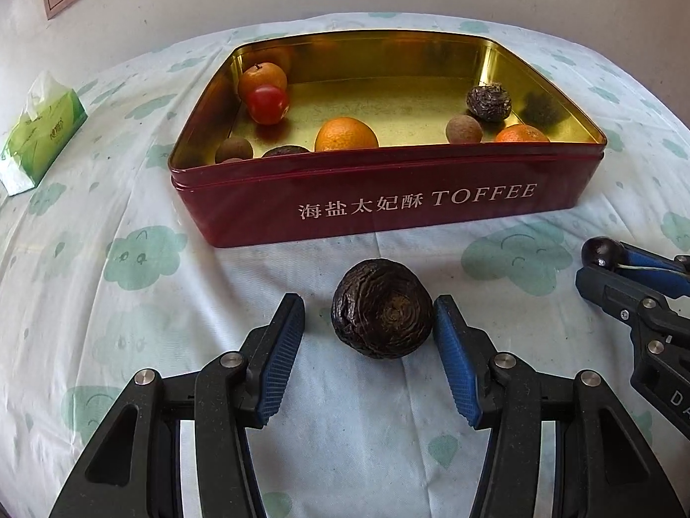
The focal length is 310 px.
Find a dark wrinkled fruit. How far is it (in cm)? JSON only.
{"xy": [380, 314], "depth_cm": 10.1}
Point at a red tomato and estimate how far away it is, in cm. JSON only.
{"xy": [267, 103], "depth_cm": 19.9}
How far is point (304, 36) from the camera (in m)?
0.223
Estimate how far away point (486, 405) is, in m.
0.063
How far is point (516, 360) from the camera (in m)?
0.074
